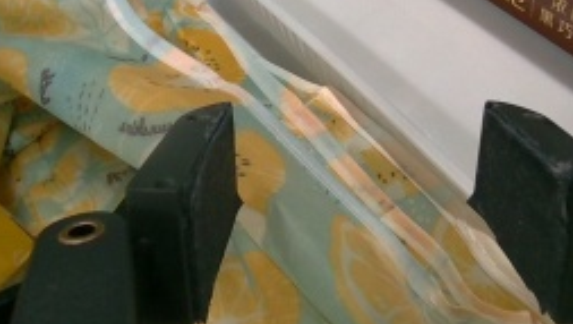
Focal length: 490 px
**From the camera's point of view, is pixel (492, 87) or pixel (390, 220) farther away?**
pixel (492, 87)

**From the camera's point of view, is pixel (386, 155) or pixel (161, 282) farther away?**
pixel (386, 155)

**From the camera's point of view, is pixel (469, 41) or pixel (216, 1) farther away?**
pixel (216, 1)

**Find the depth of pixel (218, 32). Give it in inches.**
8.4 inches

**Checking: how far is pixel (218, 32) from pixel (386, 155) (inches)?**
3.6 inches

